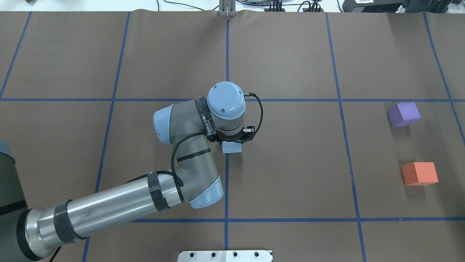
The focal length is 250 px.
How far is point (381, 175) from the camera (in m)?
0.814
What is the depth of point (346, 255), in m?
0.730
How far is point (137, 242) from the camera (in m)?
0.733
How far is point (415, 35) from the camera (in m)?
1.009
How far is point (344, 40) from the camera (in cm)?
99.4
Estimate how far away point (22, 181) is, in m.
0.783
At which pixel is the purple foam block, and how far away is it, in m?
(402, 114), 0.823 m
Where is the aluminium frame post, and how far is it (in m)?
(227, 8), 0.991 m
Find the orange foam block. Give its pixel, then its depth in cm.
(415, 173), 76.1 cm
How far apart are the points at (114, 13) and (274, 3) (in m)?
0.679
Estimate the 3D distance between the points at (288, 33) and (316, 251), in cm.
78.6
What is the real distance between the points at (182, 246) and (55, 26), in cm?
97.0
